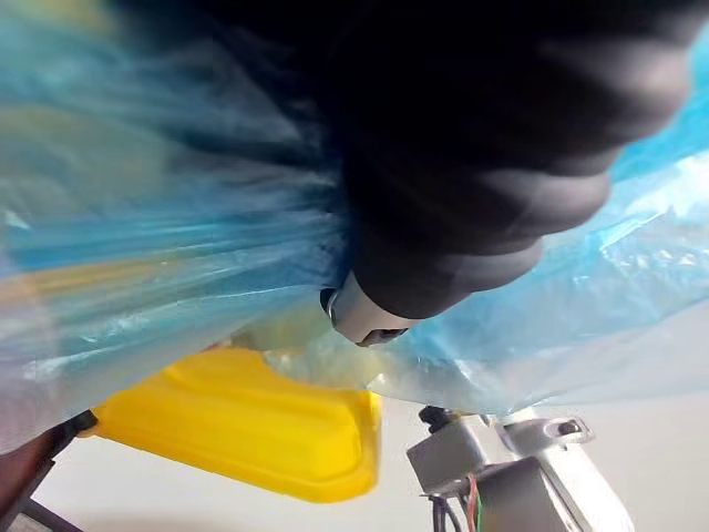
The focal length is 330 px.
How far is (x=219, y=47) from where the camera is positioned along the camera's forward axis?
0.06m

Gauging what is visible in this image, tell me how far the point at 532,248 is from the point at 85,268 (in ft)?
0.39

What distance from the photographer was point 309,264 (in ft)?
0.37

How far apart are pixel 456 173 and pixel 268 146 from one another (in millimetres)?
47

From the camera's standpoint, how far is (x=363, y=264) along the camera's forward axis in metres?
0.10

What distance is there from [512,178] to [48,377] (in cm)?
14.6

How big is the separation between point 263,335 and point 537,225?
121mm

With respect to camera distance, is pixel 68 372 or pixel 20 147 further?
pixel 68 372

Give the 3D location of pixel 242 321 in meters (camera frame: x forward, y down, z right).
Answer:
(0.126, 0.017, -0.045)

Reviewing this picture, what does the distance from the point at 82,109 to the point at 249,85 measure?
0.04 meters

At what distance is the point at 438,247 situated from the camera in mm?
81

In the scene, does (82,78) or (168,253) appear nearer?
(82,78)

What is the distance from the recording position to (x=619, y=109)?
0.157ft

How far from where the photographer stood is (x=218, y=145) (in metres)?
0.08

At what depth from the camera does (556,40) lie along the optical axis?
0.04m

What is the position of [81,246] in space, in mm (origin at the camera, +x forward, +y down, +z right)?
(89, -8, -74)

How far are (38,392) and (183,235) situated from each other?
0.238 feet

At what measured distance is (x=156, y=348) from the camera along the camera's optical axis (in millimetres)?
117

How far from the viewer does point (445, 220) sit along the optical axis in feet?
0.24

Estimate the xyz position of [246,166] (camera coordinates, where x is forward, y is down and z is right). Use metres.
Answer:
(0.086, -0.028, -0.030)

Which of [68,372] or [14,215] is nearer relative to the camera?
[14,215]
